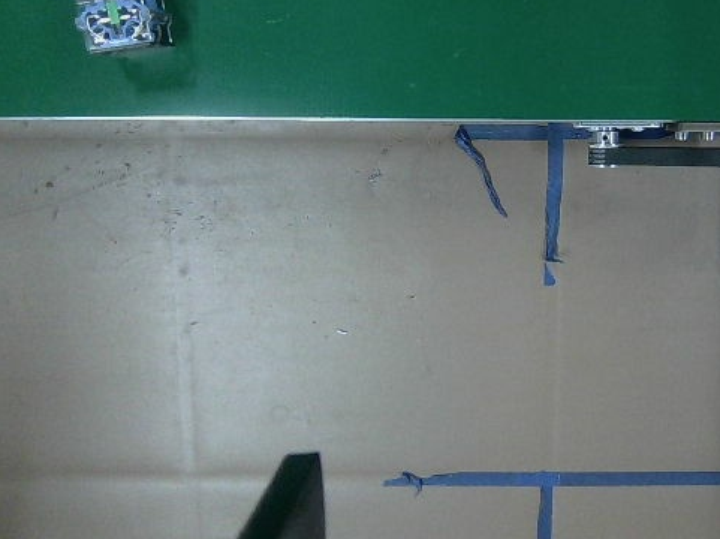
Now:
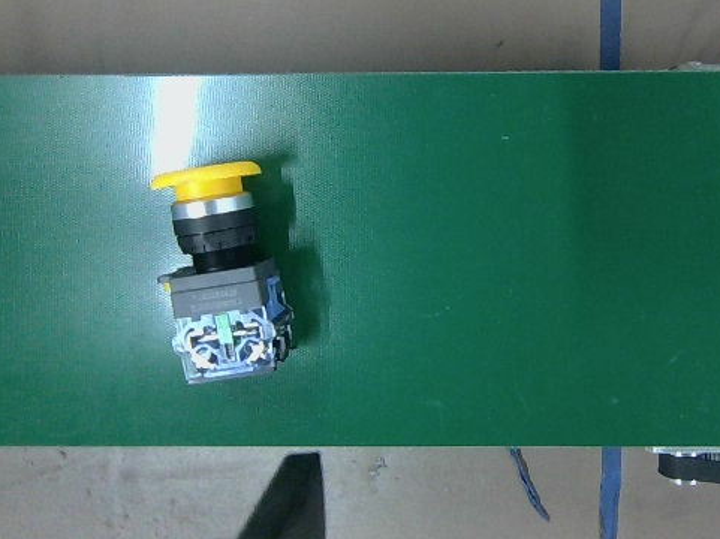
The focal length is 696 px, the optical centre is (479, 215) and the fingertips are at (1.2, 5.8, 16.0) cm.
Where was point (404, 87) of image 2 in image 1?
out of view
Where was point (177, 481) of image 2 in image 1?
[218, 186]
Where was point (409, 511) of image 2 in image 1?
[399, 210]
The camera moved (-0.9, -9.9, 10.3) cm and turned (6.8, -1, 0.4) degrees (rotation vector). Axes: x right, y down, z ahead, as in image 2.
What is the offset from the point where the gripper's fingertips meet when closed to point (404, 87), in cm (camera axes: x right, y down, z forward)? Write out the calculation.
Match in image 1: out of view, so can't triangulate
Depth: about 27.8 cm
Right of the camera = (x - centre x) * depth / focal length = (404 - 479) * 27.8 / 696 = -3.0 cm
Down from the camera = (y - centre y) * depth / focal length = (87 - 215) * 27.8 / 696 = -5.1 cm
Offset = (right, down, depth) - fingertips = (-3.0, -5.1, 27.8) - (1.2, 5.8, 16.0) = (-4.2, -10.9, 11.8) cm
Would closing now pinch that exact spot? no
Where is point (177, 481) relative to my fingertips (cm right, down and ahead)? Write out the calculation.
Match in image 1: (218, 186)
Lens distortion: small
Corrected for the turn = (218, 186) rotated by (-6.8, 1, -0.4) degrees = (231, 270)
Parallax in y = 270 - 481 = -211 px
Pixels from centre = 270 - 215 = 55 px
Depth = (focal length * move down - pixels from centre * move ahead) / parallax = (696 * (-9.9) - 55 * 10.3) / (-211) = (-6890.4 - 566.5) / (-211) = -7456.9 / (-211) = 35.3 cm
Right of the camera = (x - centre x) * depth / focal length = (177 - 479) * 35.3 / 696 = -15.3 cm
Down from the camera = (y - centre y) * depth / focal length = (481 - 215) * 35.3 / 696 = 13.5 cm
Offset = (right, down, depth) - fingertips = (-15.3, 13.5, 35.3) - (1.2, 5.8, 16.0) = (-16.5, 7.7, 19.3) cm
Would closing now pinch that exact spot? no
